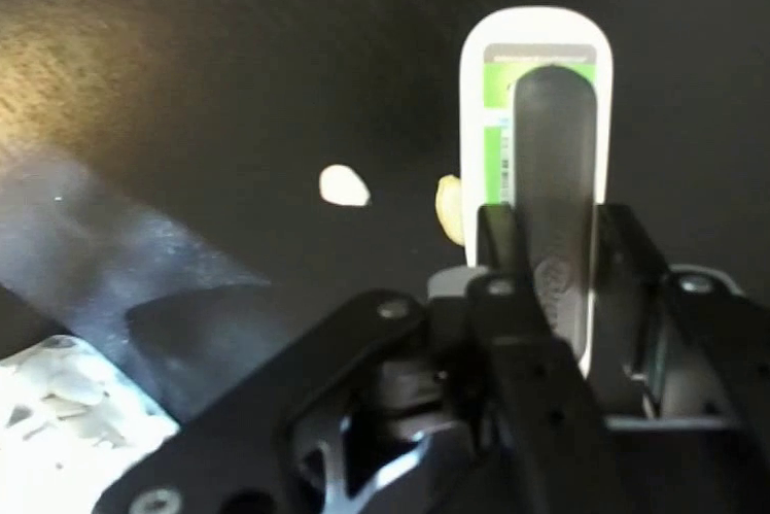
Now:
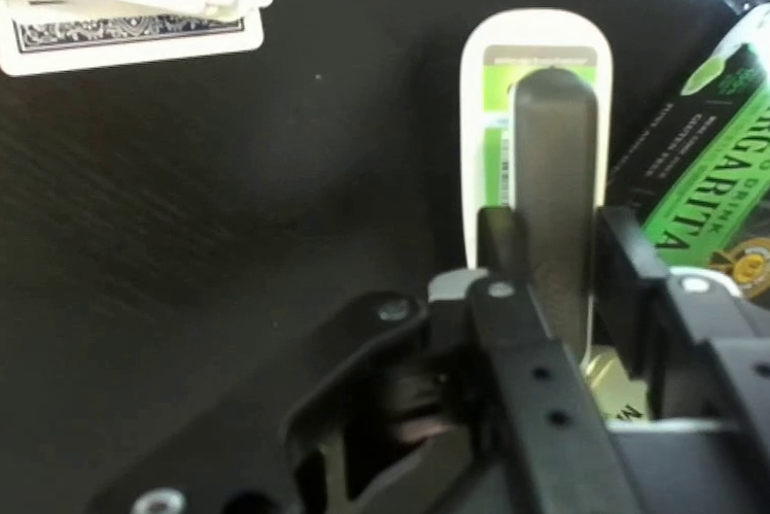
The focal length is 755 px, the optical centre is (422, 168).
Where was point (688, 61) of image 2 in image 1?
out of view
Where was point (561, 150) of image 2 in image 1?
moved
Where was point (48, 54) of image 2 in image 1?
out of view
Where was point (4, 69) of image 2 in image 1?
out of view
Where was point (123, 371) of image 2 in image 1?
out of view
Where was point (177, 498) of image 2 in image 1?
on the gripper
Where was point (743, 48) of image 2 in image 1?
out of view
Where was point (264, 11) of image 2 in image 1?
out of view
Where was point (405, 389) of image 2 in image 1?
on the gripper
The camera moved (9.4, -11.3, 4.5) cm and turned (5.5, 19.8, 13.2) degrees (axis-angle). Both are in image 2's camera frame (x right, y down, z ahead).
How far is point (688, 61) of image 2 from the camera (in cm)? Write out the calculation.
Same point in image 1: out of view, so can't triangulate
Depth by eye ≈ 25.2 cm
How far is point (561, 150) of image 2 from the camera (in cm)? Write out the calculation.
Same point in image 1: it moved, so can't triangulate
Depth by eye ≈ 16.1 cm
